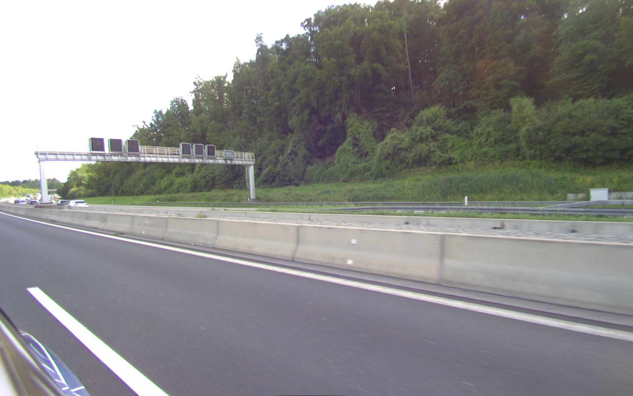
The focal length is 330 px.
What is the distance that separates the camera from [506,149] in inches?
1575

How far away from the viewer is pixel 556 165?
1444 inches

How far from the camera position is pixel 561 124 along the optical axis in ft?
116

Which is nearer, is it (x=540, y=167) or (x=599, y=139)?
(x=599, y=139)

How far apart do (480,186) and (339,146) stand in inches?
1321

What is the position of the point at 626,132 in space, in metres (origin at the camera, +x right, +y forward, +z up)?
(31.48, 32.88, 6.27)

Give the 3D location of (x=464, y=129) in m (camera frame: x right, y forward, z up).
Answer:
(21.26, 45.66, 9.02)

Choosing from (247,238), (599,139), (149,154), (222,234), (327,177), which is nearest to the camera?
(247,238)

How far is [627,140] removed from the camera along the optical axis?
3294 centimetres

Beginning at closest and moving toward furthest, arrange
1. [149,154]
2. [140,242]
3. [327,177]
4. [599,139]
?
1. [140,242]
2. [599,139]
3. [149,154]
4. [327,177]

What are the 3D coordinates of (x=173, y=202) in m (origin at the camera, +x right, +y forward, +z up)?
(-31.67, 75.69, -1.23)

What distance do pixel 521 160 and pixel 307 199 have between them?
27.8 meters

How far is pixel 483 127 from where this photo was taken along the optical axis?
41.9 metres

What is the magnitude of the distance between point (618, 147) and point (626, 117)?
2948 millimetres

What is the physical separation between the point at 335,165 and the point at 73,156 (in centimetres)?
3625

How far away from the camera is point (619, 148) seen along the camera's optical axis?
32.8 m

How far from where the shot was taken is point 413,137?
4768 centimetres

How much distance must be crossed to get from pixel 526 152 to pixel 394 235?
3982cm

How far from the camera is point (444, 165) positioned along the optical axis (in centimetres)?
4442

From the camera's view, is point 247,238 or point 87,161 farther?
point 87,161

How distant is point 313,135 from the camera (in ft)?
214

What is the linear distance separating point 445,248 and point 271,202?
48.6 m
